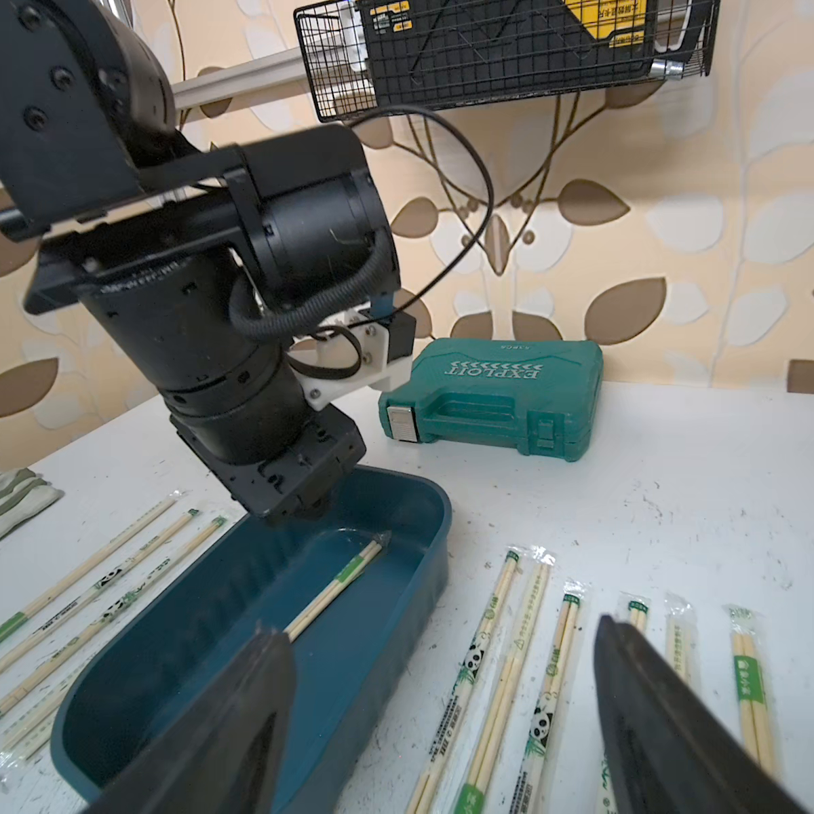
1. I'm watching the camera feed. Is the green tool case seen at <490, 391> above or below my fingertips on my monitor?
Above.
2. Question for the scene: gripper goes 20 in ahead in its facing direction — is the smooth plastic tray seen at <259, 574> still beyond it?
No.
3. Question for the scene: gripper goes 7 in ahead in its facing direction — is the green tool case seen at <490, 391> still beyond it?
Yes.
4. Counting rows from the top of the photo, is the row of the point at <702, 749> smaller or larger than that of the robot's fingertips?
Larger.
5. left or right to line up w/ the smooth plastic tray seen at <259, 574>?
left
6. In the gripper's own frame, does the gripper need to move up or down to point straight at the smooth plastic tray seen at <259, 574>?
down
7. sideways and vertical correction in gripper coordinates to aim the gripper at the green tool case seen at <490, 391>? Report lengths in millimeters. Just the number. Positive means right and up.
59, -134
